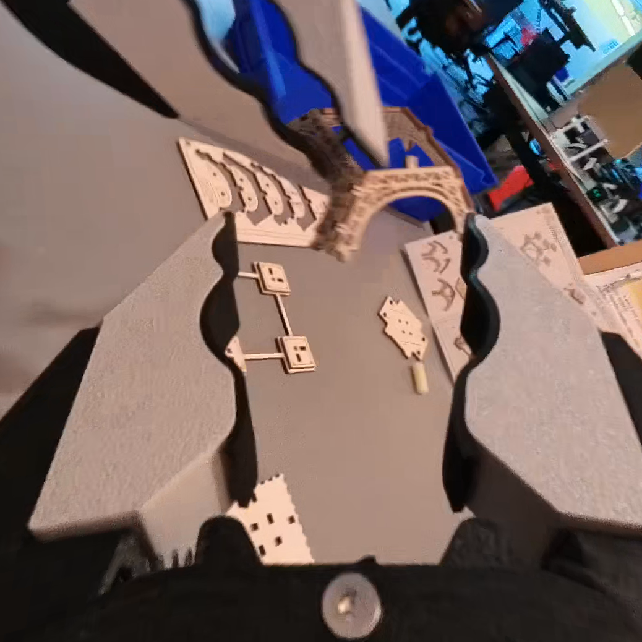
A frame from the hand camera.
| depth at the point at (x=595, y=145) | 178 cm |
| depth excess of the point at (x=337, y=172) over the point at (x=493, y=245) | 5 cm |
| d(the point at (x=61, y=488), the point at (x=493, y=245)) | 9 cm |
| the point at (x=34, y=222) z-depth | 26 cm |
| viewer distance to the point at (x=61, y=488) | 7 cm |
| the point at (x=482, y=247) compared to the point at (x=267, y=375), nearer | the point at (x=482, y=247) |
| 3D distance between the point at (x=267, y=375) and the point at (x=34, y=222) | 15 cm |
